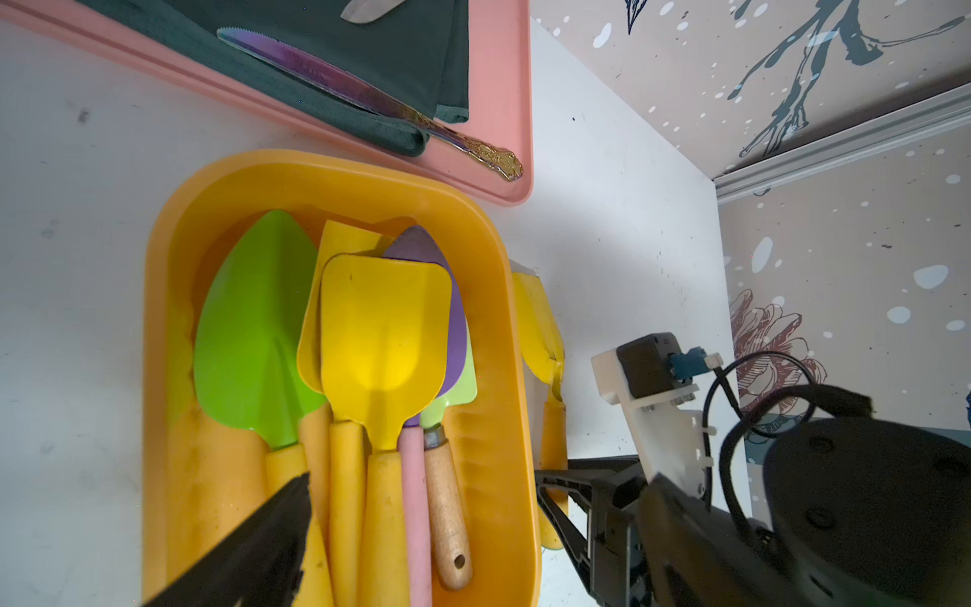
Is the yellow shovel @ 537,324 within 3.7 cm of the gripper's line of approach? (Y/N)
N.

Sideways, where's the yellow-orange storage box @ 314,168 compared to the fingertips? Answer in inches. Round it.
Left: 3 in.

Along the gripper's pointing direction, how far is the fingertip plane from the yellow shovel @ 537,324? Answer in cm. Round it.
17 cm.

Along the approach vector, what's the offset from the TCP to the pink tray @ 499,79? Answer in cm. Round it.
31 cm.

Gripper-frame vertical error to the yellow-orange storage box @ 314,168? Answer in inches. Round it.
Up: 3 in.

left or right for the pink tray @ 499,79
Right.

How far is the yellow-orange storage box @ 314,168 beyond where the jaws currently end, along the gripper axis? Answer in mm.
93 mm.

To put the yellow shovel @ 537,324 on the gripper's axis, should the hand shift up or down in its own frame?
Down.

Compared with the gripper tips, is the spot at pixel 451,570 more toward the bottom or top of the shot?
Bottom.

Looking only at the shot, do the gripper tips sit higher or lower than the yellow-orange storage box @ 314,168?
Lower.

